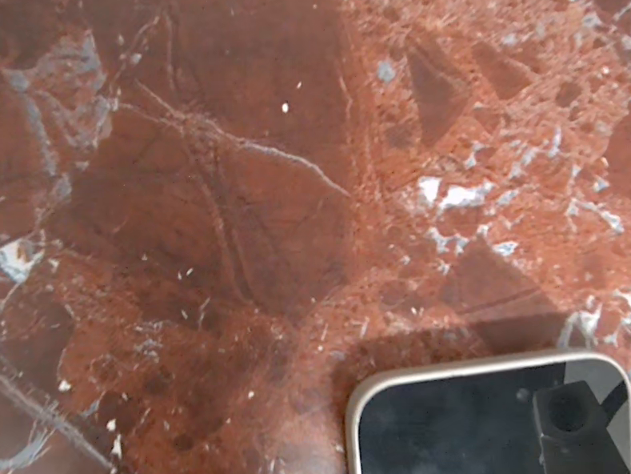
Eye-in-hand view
What's the distance to point (450, 379) from the camera position? In cm, please. Answer: 14.2 cm
What's the distance to point (227, 302) from the camera position? In cm, please. Answer: 13.8 cm
What's the distance to point (528, 248) from the camera position? In cm, please. Answer: 15.8 cm
What's the distance to point (195, 384) from the camera position? In cm, please. Answer: 13.6 cm
What's the distance to point (505, 300) from the camera position? In cm, please. Answer: 15.6 cm
What's the distance to point (154, 443) from the camera position? In cm, please. Answer: 13.3 cm
please estimate depth for point (271, 374)
In cm, please. Answer: 14.1 cm
I'm wondering how far point (271, 374) is from point (505, 300). In cm, please. Answer: 6.5 cm
